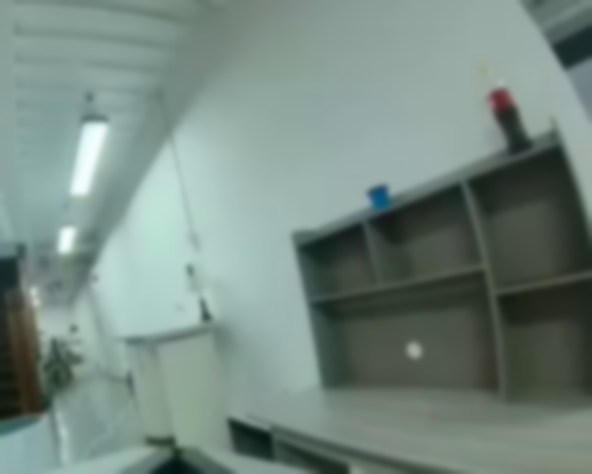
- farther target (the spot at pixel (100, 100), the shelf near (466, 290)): the spot at pixel (100, 100)
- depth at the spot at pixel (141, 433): 1.74 m
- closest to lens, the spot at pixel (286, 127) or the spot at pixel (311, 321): the spot at pixel (311, 321)
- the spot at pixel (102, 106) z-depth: 2.18 m
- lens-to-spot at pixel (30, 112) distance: 1.83 m
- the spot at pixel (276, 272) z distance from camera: 1.53 m
